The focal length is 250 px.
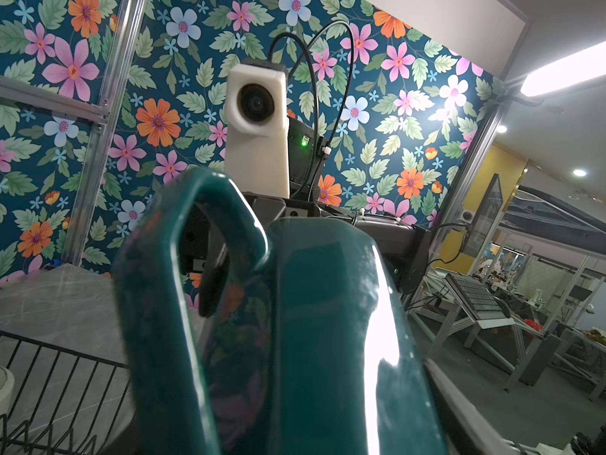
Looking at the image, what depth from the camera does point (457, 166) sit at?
0.828 m

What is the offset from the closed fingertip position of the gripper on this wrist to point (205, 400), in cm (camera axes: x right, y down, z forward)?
(-2.4, -1.8, -4.3)

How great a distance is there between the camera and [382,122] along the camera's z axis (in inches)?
30.56

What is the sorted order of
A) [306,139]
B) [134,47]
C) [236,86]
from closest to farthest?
[236,86], [306,139], [134,47]

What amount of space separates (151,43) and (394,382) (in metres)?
0.913

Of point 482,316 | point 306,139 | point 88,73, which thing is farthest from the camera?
point 482,316

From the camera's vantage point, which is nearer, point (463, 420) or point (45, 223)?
point (463, 420)

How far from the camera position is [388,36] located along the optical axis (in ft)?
2.408

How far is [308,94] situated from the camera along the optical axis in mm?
751

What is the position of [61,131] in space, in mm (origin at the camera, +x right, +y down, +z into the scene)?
(-570, -214, 625)

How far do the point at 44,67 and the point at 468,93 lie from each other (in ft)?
3.542

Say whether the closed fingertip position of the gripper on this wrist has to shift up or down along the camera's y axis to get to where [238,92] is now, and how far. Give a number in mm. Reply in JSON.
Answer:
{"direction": "up", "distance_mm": 125}

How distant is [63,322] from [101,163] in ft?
1.290

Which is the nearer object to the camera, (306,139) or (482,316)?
(306,139)

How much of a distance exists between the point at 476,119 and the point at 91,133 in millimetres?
1138

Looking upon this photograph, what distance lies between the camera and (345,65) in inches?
29.07

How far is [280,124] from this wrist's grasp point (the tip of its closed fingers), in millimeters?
133

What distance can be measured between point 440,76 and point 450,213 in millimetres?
405

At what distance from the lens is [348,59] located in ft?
2.416

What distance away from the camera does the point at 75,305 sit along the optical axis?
64.2cm

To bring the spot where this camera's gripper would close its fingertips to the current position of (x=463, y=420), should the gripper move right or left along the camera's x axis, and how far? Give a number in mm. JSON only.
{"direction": "right", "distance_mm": 37}

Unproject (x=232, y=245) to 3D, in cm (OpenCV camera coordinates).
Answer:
(-2.3, 0.5, 8.4)

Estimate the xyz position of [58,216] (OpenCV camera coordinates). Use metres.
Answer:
(-0.642, -0.028, 0.695)

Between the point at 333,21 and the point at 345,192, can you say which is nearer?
the point at 333,21

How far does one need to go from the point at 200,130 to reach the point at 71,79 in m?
0.278

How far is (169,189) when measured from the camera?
6.5 centimetres

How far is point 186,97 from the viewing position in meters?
0.728
